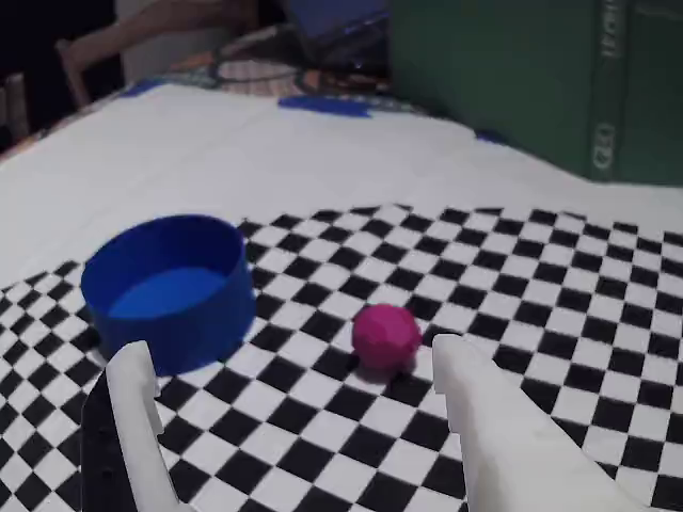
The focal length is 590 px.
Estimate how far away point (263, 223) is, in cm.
40.6
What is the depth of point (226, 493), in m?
0.225
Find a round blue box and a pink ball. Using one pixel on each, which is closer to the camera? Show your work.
Round blue box: at (167, 285), depth ~ 35.1 cm
Pink ball: at (387, 338), depth ~ 27.0 cm
Comparison: 27.0 < 35.1
Answer: pink ball
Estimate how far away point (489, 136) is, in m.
0.520
